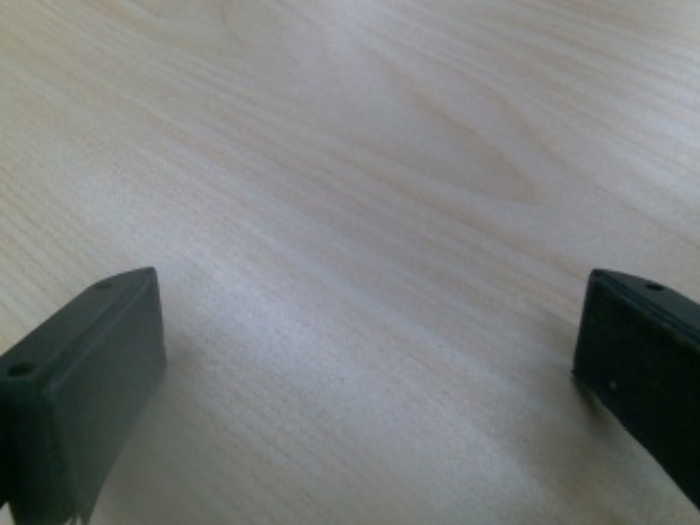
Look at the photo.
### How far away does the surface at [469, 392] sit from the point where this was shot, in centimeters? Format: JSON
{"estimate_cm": 9.9}

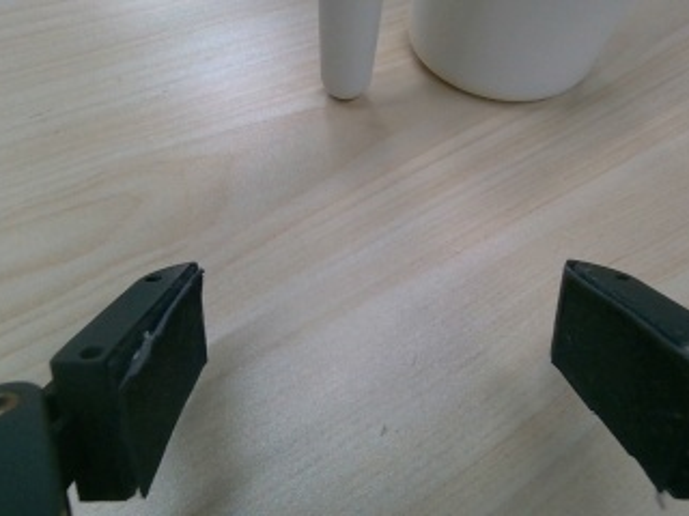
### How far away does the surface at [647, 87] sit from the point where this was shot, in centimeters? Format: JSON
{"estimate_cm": 18.1}

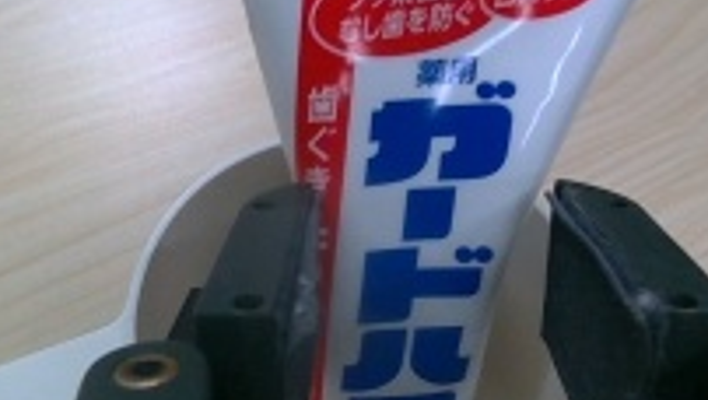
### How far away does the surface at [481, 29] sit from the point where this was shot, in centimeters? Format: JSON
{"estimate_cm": 9.2}

